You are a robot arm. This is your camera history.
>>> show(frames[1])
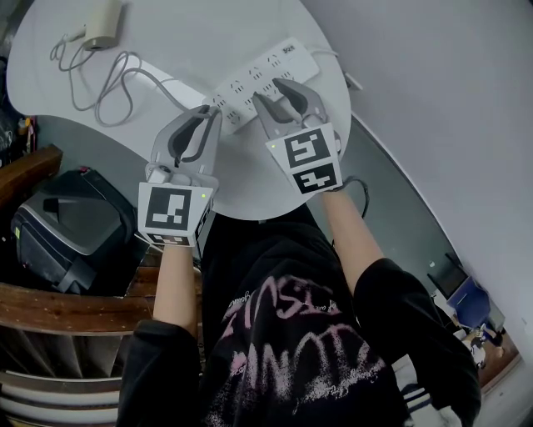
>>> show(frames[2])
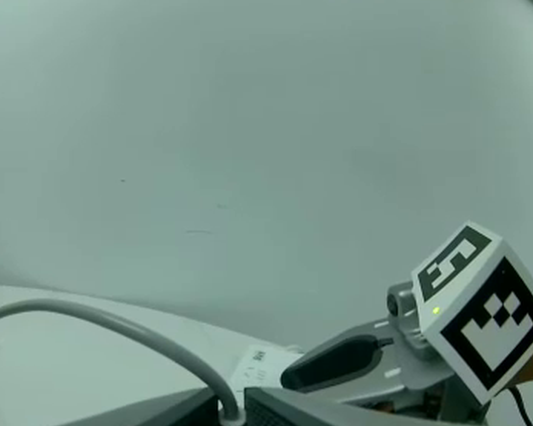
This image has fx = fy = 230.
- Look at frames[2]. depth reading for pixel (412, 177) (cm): 46.3
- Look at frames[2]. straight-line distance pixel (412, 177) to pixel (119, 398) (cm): 60.4
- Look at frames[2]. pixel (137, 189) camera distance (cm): 40.5
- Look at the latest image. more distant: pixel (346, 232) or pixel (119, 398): pixel (346, 232)
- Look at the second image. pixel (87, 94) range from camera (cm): 39.9
